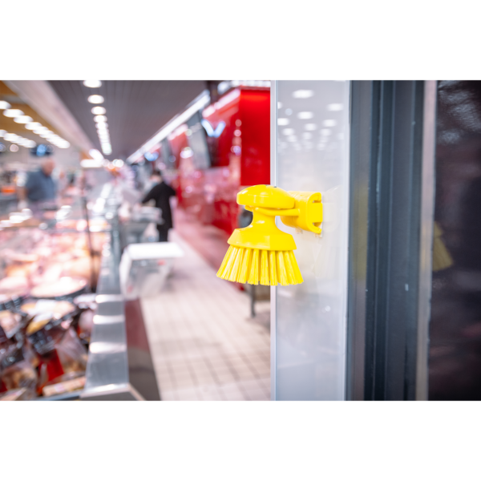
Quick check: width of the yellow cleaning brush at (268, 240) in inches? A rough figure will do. 5 inches.
